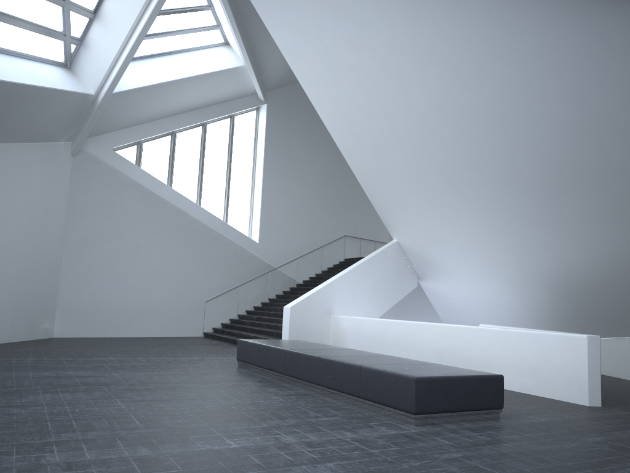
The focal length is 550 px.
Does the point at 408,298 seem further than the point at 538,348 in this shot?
Yes

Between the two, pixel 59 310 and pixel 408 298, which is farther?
pixel 408 298

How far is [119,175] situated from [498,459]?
624 inches

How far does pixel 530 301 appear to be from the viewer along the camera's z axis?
49.0 ft

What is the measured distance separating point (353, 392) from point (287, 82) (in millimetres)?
18122

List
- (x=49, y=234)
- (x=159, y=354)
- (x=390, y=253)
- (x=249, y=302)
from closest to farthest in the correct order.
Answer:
(x=159, y=354) < (x=49, y=234) < (x=390, y=253) < (x=249, y=302)

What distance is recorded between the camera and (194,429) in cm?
573

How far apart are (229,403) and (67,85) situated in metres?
10.8

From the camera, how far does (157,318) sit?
1875 centimetres

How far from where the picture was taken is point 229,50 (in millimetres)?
19698

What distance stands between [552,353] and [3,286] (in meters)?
12.8

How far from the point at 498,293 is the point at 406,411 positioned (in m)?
10.5

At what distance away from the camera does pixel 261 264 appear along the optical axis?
72.6ft

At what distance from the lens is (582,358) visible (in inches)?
341

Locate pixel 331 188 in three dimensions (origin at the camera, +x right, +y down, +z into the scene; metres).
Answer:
(0.76, -2.21, 25.28)

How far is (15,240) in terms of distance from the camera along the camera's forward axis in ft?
46.6

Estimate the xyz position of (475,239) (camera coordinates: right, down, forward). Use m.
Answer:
(4.29, 0.09, 14.56)

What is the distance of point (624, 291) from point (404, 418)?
7277 millimetres

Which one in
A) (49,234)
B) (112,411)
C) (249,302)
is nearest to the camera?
(112,411)

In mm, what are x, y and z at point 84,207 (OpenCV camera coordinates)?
(-7255, -920, 17180)

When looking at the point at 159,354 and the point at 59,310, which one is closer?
the point at 159,354

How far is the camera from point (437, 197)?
1434 centimetres

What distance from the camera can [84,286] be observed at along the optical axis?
1705 cm
